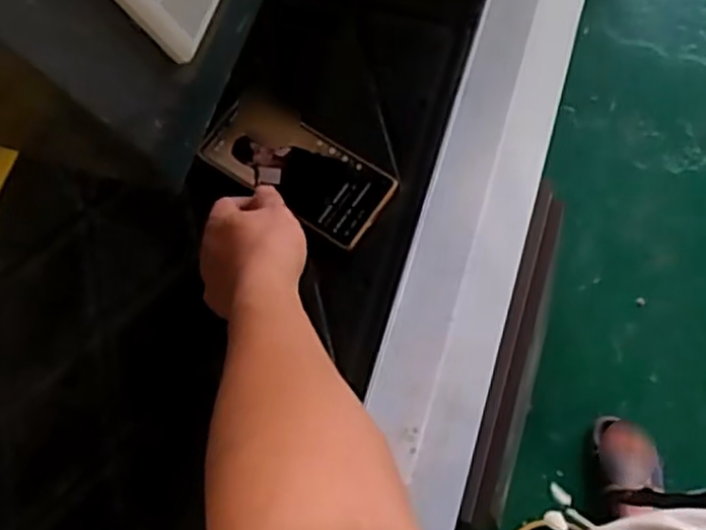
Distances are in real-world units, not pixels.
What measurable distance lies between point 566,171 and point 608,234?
156 mm

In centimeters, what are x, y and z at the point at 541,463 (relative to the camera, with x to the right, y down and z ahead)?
(35.0, 36.9, 132.6)

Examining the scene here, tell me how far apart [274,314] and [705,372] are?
122.0cm

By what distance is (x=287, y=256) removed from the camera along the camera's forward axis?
0.488 m

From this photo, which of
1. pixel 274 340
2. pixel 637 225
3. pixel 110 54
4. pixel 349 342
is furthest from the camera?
pixel 637 225

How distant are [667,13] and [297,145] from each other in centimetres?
137.9

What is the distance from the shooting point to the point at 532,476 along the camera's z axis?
131.7cm

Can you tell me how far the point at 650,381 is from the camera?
4.491 feet

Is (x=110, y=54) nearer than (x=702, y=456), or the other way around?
(x=110, y=54)

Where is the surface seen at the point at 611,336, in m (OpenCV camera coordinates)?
(0.511, 0.142, 1.405)

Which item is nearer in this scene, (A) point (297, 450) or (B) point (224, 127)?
(A) point (297, 450)

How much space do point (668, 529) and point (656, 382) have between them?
105.4cm

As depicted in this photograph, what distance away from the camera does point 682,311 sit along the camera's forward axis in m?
1.421

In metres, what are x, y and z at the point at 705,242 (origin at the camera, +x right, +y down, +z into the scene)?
(0.729, -0.047, 1.461)

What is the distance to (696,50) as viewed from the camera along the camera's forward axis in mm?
1610

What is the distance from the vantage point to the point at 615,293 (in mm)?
1431

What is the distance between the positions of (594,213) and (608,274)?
0.128m

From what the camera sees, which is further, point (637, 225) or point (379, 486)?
point (637, 225)

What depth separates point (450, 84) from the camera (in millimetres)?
645

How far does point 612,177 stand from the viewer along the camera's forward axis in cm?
148.8

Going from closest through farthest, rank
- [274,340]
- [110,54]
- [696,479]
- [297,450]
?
[110,54] < [297,450] < [274,340] < [696,479]

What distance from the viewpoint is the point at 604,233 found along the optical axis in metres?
1.455

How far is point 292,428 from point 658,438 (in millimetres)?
1219
